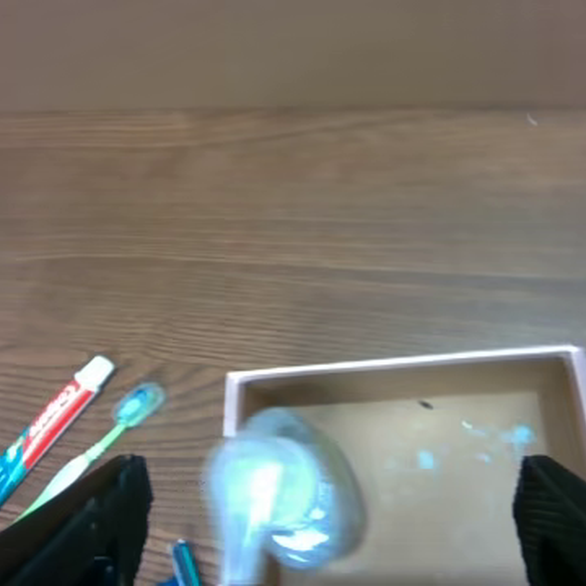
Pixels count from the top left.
Moving leftward in the image from the small bottle at <280, 477>, is the gripper heading toward or away from the green toothbrush at <142, 401>? Format: JSON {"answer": "toward"}
Measuring x from the photo's centre, increasing to the right, is the green toothbrush at <142, 401>'s horizontal error positive or negative? Format: JSON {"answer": "negative"}
If the small bottle at <280, 477> were picked up and set down right beside the green toothbrush at <142, 401>, would it have moved mostly away from the camera or toward the camera? Format: JSON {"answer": "away from the camera"}
